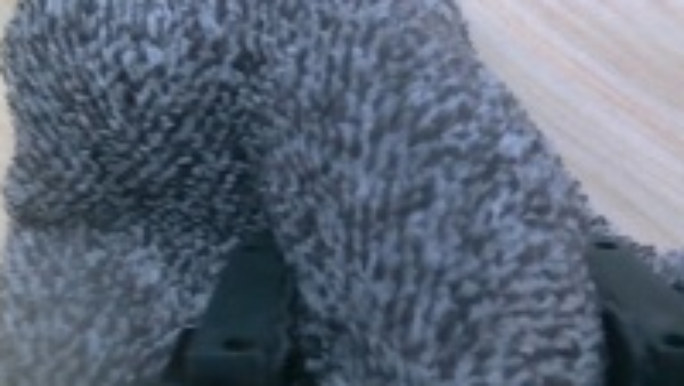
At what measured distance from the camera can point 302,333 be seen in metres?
0.081

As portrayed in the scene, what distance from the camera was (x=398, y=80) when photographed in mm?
85

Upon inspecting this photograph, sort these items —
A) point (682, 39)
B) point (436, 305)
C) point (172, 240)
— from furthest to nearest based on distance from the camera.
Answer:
point (682, 39)
point (172, 240)
point (436, 305)

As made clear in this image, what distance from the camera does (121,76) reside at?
9.2 centimetres

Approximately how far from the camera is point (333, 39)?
88 mm

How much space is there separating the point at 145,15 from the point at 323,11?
2.2 centimetres

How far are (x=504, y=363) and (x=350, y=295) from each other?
0.058ft

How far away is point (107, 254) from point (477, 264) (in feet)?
0.154

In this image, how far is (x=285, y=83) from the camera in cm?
8.9

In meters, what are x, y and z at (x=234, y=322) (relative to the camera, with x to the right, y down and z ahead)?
(-0.011, 0.013, 0.076)

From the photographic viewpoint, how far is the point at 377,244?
79 mm

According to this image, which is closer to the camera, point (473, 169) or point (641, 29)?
point (473, 169)

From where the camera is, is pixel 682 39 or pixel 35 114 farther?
pixel 682 39

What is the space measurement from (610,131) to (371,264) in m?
0.070

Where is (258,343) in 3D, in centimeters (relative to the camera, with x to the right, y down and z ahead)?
(-0.8, 1.5, 7.2)

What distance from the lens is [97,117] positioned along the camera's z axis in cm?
9.3

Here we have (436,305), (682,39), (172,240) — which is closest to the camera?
(436,305)

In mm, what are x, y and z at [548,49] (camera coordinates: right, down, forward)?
(38, -27, 139)

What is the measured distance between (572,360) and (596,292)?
11mm

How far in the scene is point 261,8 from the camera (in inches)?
3.61

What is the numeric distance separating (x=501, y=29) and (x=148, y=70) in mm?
75

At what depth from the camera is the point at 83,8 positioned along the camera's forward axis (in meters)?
0.094

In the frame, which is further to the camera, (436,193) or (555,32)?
(555,32)
